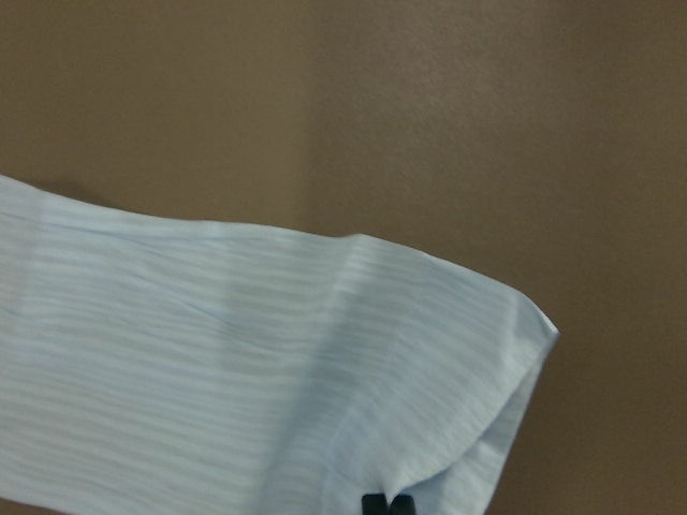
- How far does pixel <488, 470> lie from the point of view of this shot? Use a full sentence.
- From the lens, pixel <488, 470> is about 172 mm away.
- Please estimate how far pixel <488, 470> lies from pixel <484, 395>. Use a full sentence.
- The straight-line distance between pixel <488, 470> and pixel <484, 395> is 26 mm.
- Pixel <536, 267> is how far from the camera? Use a full sentence.
- Pixel <536, 267> sits 182 mm from the camera.
- Depth reading at pixel <484, 395>? Use a full sentence.
- Looking through the camera, pixel <484, 395> is about 173 mm away.
- please estimate depth for pixel <27, 482>
Use a full sentence.
- The distance from the camera to pixel <27, 482> is 186 mm.
- If I'm looking through this camera, how far away is pixel <506, 220>? Use a full sentence.
- Along the camera's viewing axis, pixel <506, 220> is 184 mm out.
- Tell me the distance from the viewpoint to pixel <298, 318>. Use a full sentence.
- From the viewpoint of this photo, pixel <298, 318> is 185 mm away.
- Q: distance between pixel <27, 482> and pixel <536, 267>? Use a full sentence.
- A string stretched from pixel <27, 482> to pixel <536, 267> would measure 207 mm.
